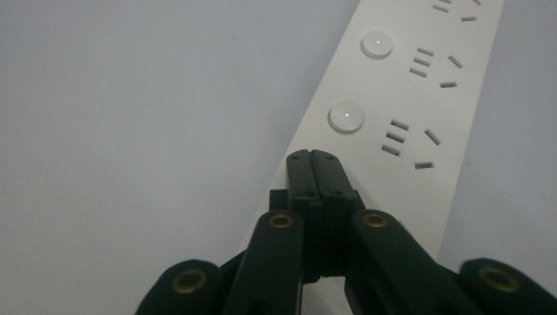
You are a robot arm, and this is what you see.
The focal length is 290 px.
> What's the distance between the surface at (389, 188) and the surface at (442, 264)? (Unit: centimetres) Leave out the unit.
5.4
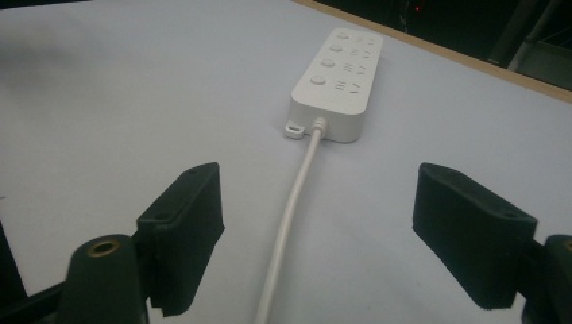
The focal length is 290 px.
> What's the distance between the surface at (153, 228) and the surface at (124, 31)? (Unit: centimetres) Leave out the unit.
44.7
